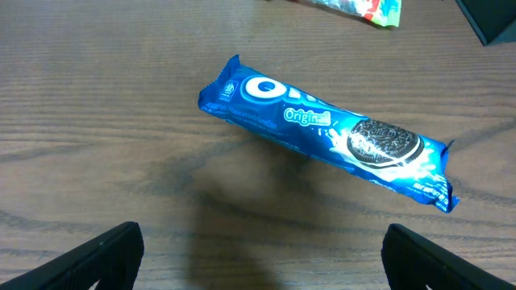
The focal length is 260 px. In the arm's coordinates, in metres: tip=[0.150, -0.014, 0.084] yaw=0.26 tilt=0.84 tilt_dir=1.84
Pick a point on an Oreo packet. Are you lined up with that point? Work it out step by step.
Oreo packet: at (391, 156)
Going straight down, the gripper lands at: (260, 245)
Gap right in the image: about 0.083 m
Gap up in the image: about 0.052 m
Image right, in the arm's axes = (cos(yaw), sin(yaw)) = (cos(0.26), sin(0.26)) = (0.966, 0.257)
Image up, in the arm's axes = (-sin(yaw), cos(yaw)) = (-0.257, 0.966)
Move = gap right * image right + gap up * image up = 0.083 * (0.966, 0.257) + 0.052 * (-0.257, 0.966) = (0.067, 0.072) m
New position = tip + move = (0.150, -0.014) + (0.067, 0.072) = (0.217, 0.058) m
Length of the move = sqrt(0.067^2 + 0.072^2) = 0.098 m
Lined up (within 0.02 m)? 0.098 >= 0.02, so no
